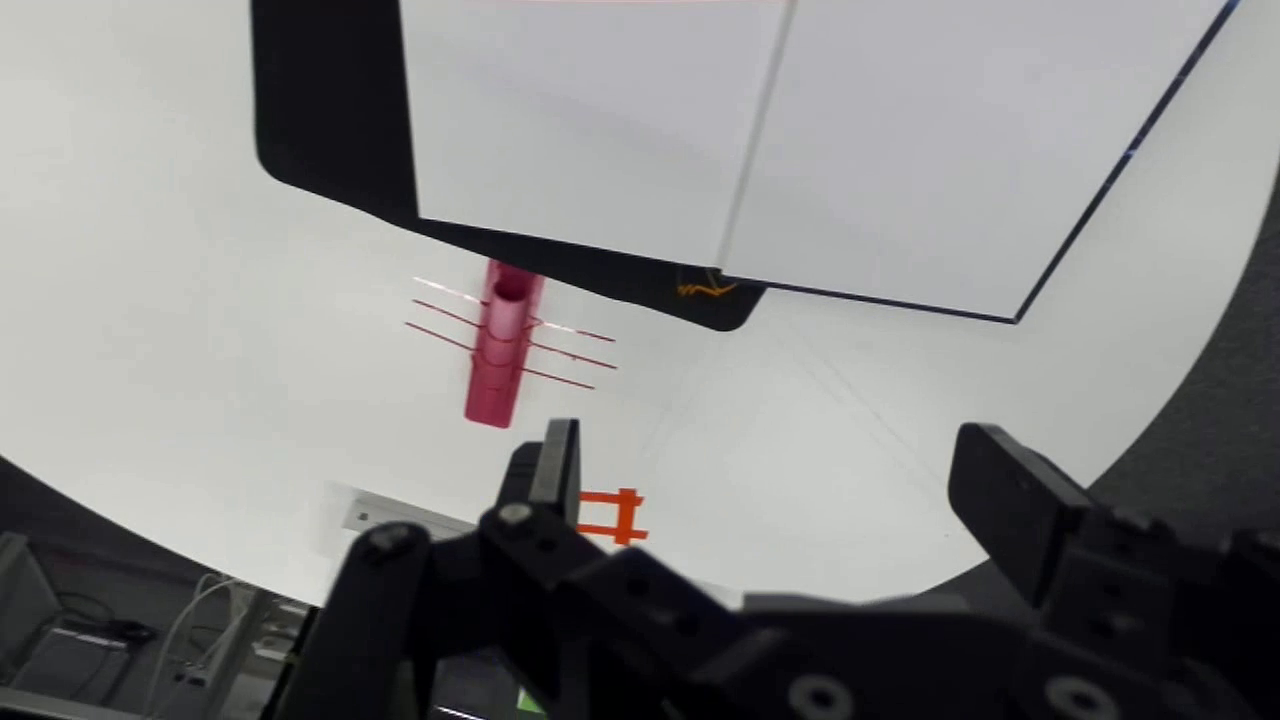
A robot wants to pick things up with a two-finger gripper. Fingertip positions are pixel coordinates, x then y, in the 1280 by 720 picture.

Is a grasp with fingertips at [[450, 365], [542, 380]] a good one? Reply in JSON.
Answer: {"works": true}

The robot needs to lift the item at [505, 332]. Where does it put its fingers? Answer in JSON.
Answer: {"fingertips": [[458, 351], [537, 370]]}

